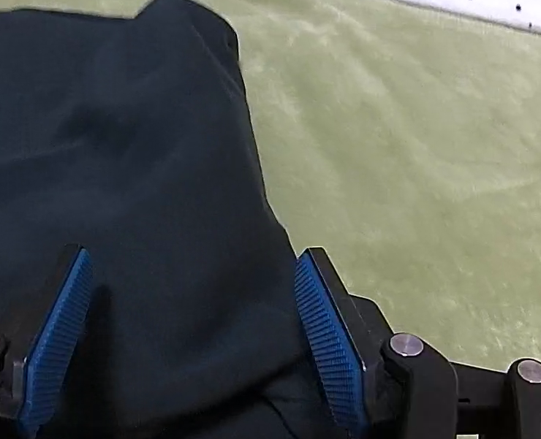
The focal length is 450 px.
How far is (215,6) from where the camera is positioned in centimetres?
32.5

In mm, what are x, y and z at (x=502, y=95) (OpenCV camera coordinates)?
(170, -80, 286)

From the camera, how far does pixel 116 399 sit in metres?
0.126

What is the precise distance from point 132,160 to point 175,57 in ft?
0.204

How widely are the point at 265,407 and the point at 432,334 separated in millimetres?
80

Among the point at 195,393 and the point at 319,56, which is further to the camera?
the point at 319,56

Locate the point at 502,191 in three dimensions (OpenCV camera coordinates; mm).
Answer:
(132, -11, 231)

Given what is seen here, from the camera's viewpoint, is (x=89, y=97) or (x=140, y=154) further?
(x=89, y=97)

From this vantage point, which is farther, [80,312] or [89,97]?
[89,97]

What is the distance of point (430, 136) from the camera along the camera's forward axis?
252mm

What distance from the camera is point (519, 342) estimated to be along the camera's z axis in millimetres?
179

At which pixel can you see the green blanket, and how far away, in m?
(512, 171), 0.241 m

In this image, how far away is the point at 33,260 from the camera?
6.37 inches

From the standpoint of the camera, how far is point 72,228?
0.556 ft

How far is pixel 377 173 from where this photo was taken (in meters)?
0.231

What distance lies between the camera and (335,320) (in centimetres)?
9.6

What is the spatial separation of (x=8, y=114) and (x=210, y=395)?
0.208 m

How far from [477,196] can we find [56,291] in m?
0.211
